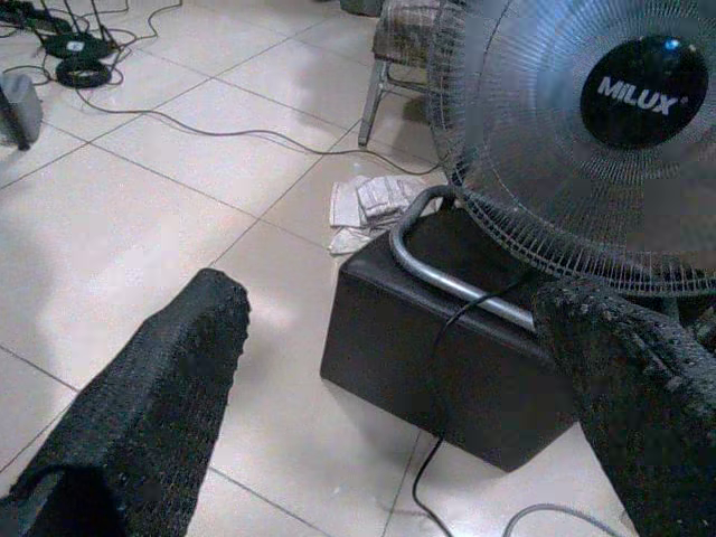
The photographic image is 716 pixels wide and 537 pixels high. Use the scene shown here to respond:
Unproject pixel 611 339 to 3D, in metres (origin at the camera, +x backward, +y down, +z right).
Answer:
(-0.078, 0.013, 0.043)

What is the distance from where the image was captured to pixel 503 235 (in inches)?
22.76

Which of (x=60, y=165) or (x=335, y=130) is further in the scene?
(x=335, y=130)

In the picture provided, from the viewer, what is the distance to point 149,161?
121.0cm

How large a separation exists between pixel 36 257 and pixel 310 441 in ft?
2.25

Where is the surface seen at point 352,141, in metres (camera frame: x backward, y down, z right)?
(-1.415, -0.379, -0.012)

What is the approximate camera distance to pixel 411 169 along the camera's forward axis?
1355 millimetres

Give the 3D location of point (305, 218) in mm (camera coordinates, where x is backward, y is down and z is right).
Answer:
(-1144, -113, -127)

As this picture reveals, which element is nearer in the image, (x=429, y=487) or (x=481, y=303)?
(x=481, y=303)

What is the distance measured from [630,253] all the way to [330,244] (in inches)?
27.24

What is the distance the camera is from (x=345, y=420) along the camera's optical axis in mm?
811

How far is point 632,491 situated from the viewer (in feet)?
0.24

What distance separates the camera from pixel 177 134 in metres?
1.31

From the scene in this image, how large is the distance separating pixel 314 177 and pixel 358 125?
1.069ft

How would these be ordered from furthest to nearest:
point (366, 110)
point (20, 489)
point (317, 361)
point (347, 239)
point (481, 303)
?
point (366, 110) → point (347, 239) → point (317, 361) → point (481, 303) → point (20, 489)

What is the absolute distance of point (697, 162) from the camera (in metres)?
0.42

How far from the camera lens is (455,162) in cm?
57.0

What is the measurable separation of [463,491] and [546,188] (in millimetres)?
528

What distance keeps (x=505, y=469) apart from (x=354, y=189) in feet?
2.46

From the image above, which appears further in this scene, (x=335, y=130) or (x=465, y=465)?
(x=335, y=130)

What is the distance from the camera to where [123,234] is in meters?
1.02

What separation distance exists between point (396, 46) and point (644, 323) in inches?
48.57

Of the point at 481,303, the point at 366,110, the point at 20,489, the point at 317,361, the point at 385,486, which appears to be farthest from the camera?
the point at 366,110
